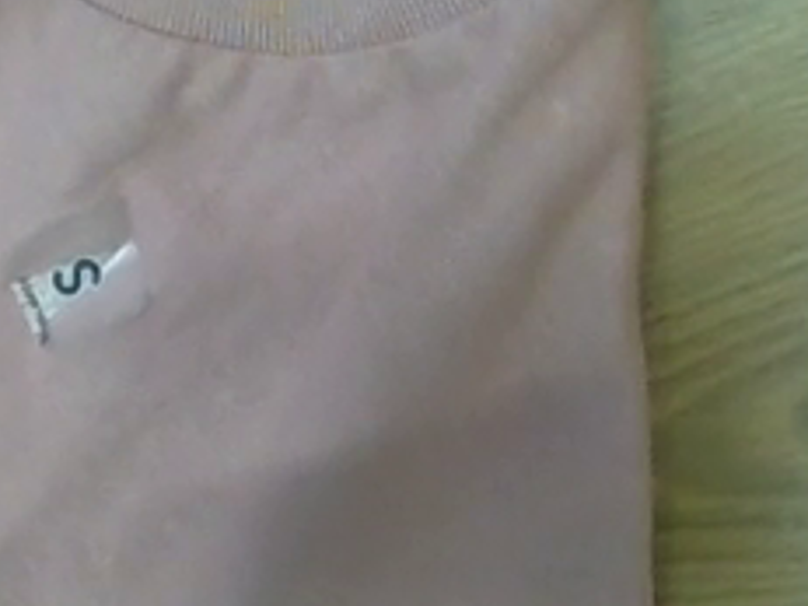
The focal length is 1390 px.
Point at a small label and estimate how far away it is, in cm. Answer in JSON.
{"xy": [78, 274], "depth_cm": 20.5}
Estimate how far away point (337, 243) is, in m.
0.19
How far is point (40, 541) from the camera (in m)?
0.22
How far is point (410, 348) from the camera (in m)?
0.20
